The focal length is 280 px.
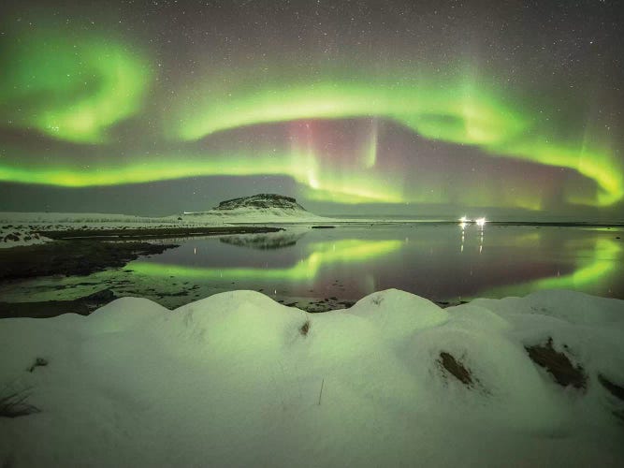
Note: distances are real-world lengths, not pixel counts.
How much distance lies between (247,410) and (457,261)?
1083 inches

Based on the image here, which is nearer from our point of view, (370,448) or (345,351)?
(370,448)

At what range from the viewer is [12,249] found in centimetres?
2535

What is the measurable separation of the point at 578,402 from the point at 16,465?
245 inches

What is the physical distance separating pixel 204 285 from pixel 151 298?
3.55 m

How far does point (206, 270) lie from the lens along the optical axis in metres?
20.8

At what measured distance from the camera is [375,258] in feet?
94.7

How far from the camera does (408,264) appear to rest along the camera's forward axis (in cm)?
2527

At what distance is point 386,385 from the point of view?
3803 millimetres

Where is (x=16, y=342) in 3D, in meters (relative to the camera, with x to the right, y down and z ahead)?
(-3.80, 1.40, 3.45)

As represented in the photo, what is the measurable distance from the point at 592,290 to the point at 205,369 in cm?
2178

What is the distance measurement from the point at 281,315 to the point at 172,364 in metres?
1.85

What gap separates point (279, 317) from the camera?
497 centimetres

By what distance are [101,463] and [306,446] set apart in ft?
6.31

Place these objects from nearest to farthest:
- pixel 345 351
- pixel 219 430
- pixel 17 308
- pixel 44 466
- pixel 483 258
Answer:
1. pixel 44 466
2. pixel 219 430
3. pixel 345 351
4. pixel 17 308
5. pixel 483 258

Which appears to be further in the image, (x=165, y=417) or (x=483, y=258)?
(x=483, y=258)

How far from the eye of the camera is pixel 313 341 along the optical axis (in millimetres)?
4505

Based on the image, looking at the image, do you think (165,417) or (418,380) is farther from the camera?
(418,380)

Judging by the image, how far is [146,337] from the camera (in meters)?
4.54

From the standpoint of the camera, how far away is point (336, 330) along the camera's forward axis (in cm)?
469

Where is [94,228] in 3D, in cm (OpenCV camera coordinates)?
(-5518, -112, 6879)

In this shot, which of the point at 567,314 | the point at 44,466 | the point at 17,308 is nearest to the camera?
the point at 44,466

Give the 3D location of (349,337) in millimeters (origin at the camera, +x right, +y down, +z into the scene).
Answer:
(611, 1721, 4588)
